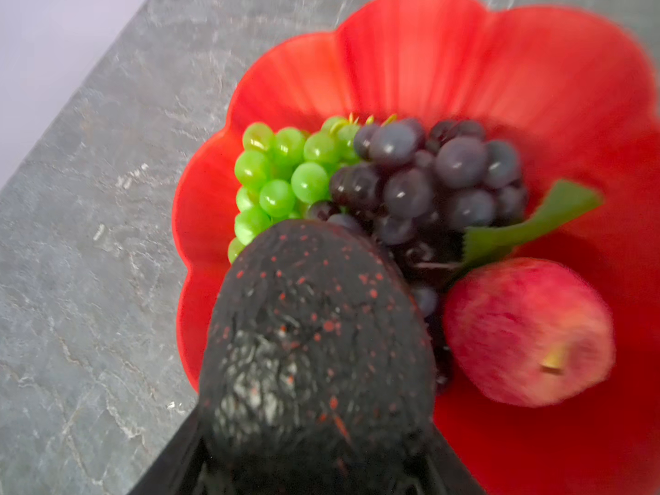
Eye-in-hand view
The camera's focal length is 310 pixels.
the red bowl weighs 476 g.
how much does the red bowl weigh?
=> 476 g
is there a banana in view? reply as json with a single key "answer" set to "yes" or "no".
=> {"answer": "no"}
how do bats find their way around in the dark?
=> most bats use echolocation, making high-pitched calls and listening for the echoes.
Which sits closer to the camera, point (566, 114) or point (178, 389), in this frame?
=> Point (566, 114)
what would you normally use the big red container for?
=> it's normally used for holding or serving food such as fruit.
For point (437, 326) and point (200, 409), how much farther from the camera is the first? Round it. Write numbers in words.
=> Nine centimetres
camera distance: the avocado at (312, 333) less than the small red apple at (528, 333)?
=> Yes
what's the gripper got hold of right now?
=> it looks like it's holding a dark, oval fruit with reddish specks.
